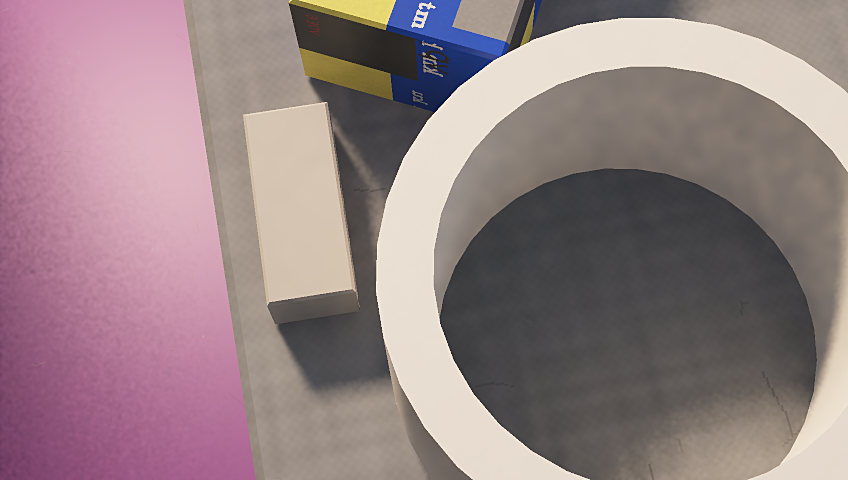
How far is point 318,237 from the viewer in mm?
279

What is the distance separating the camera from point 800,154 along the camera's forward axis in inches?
10.11

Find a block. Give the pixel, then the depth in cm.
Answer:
[300, 213], 28.1 cm

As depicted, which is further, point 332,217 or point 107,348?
point 107,348

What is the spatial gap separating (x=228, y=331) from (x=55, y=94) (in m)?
0.273

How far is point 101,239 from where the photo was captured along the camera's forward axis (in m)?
1.206

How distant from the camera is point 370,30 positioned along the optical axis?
0.275 metres

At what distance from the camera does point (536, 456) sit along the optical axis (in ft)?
0.753

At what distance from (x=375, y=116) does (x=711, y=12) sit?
7.7cm

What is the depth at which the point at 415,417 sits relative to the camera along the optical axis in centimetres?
23.8

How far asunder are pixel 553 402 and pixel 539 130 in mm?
55

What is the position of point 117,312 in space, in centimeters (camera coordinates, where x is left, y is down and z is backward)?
(25.6, 6.1, -118.5)

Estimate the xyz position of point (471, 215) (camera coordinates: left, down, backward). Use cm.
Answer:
(-0.9, -0.5, -27.9)

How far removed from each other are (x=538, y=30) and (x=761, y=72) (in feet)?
0.227

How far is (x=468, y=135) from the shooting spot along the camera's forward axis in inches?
9.79

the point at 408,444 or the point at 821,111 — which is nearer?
the point at 821,111

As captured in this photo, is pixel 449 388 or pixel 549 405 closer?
pixel 449 388

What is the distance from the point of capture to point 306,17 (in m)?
0.279
